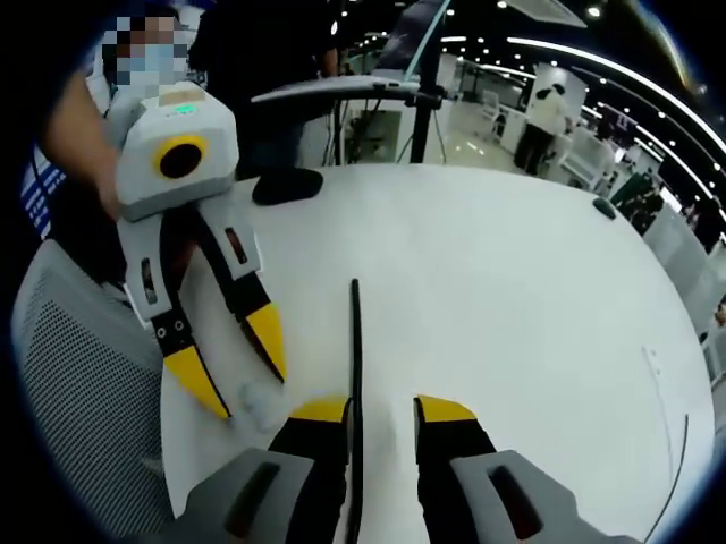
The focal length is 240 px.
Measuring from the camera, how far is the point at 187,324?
4.11 inches

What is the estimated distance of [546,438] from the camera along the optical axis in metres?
0.13

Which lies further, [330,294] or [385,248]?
[385,248]

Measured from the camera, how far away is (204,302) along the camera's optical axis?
0.19 metres

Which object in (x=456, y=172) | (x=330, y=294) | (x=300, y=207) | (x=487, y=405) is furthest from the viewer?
(x=456, y=172)

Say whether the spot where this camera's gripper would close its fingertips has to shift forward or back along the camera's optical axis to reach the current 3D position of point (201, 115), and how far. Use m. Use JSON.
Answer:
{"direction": "back", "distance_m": 0.055}

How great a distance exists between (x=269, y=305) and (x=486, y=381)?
0.554 feet

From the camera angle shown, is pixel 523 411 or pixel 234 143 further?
pixel 523 411

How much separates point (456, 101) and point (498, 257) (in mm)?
5563

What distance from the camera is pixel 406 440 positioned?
0.444 ft

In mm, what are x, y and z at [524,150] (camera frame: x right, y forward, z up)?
(2057, 2430, 1793)

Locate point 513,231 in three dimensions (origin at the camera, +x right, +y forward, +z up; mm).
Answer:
(198, 295, 71)

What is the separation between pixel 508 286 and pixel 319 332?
19.6 cm

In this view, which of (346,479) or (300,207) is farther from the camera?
(300,207)

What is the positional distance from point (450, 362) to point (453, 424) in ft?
0.35

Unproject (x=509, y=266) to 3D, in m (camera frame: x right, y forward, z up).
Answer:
(0.159, 0.248, 0.017)

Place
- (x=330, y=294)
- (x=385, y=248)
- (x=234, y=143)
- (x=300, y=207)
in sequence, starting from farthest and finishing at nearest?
(x=300, y=207)
(x=385, y=248)
(x=330, y=294)
(x=234, y=143)

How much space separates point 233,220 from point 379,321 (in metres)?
0.13

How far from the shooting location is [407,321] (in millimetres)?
196

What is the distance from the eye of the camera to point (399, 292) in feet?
0.70

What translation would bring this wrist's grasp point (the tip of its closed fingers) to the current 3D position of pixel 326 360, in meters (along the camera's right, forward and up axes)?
(-0.039, 0.044, 0.003)

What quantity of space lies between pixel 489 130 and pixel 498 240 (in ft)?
14.54

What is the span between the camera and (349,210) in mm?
291

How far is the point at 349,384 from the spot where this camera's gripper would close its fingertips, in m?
0.04

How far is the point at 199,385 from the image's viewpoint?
0.10 metres

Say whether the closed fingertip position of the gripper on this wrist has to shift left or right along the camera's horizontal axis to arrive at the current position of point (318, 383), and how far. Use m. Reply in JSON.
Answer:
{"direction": "left", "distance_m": 0.044}

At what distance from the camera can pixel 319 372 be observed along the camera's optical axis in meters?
0.16
